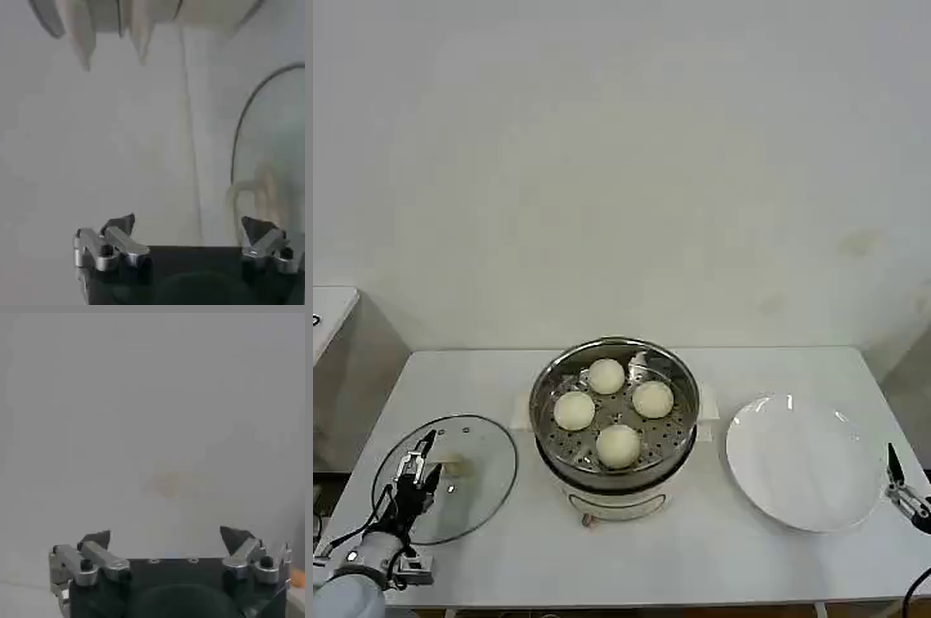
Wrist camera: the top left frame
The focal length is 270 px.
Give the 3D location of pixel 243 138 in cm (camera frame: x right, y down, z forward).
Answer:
(12.3, -1.8, 36.0)

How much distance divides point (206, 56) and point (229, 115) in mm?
129

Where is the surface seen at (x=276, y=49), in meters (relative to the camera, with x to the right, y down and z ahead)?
(0.125, -0.104, 0.265)

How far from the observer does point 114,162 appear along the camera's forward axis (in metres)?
0.595

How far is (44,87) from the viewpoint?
57.5 cm

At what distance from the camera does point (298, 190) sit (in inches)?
10.24

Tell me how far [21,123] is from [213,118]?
383 millimetres

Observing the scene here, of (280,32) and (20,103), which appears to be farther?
(20,103)

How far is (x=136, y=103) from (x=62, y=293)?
432 millimetres

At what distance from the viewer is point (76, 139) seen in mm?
585

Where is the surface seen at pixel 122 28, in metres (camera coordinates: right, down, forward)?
(-0.030, -0.126, 0.281)

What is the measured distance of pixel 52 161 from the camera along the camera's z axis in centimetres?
58.1

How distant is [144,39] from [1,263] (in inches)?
21.23

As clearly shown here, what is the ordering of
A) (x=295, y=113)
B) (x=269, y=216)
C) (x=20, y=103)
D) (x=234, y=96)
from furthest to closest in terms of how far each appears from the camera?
(x=20, y=103) > (x=234, y=96) > (x=269, y=216) > (x=295, y=113)

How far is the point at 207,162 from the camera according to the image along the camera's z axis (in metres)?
0.533

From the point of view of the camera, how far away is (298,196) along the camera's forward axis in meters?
0.261

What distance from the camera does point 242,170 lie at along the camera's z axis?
1.228 ft

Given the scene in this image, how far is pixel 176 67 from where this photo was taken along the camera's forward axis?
0.605m

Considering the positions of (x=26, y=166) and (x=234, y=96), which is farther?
(x=26, y=166)

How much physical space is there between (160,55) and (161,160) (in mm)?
231

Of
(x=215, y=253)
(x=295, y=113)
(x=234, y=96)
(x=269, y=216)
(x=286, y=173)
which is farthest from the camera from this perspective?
(x=234, y=96)

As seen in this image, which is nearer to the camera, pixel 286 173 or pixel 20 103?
pixel 286 173

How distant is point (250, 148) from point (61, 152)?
393mm
